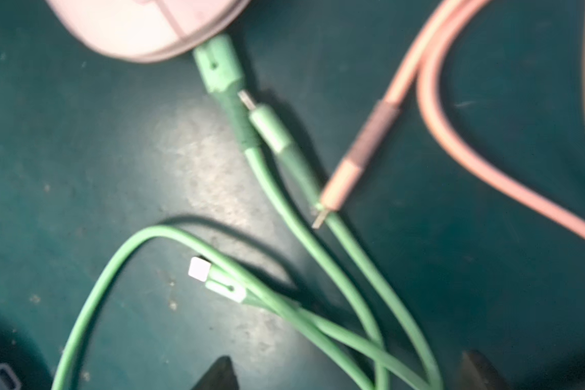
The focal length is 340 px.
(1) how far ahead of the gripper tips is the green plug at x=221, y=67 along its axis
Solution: Estimated 4.1 cm.
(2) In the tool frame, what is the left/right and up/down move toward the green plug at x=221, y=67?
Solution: Move the gripper 3.6 cm to the left and 7.2 cm up.
